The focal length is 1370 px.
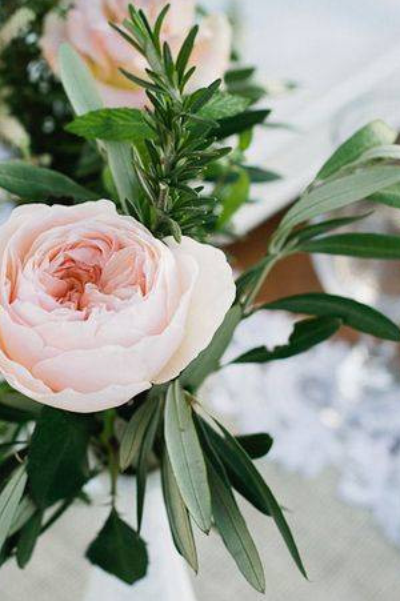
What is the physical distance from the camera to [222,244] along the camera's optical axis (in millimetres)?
967

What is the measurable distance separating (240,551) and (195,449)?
5 cm

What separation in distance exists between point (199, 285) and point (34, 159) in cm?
27

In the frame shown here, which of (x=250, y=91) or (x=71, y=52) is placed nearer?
(x=71, y=52)

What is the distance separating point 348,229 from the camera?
37.4 inches

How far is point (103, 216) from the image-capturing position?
1.76ft

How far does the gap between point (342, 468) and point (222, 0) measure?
479mm

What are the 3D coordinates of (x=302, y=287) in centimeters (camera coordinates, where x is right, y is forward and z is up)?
(8, 102, 1)

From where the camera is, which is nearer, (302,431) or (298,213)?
(298,213)

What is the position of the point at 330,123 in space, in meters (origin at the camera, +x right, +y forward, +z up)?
(0.10, 1.08, 0.14)

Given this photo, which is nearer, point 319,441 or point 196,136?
point 196,136

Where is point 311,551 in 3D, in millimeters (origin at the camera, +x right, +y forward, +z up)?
(70, 869, -158)

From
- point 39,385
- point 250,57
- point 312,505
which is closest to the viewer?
point 39,385

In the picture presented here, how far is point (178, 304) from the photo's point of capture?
512 mm

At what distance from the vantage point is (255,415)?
3.12 feet

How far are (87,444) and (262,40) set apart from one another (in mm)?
639

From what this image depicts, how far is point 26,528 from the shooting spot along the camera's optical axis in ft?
1.98

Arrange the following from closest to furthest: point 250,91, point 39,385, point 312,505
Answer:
point 39,385 → point 250,91 → point 312,505

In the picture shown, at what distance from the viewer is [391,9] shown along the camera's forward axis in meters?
1.20

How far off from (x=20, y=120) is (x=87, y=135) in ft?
0.69

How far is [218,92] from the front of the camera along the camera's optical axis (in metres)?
0.56

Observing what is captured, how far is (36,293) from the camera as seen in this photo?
51 cm

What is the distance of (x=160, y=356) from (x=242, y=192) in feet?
0.68
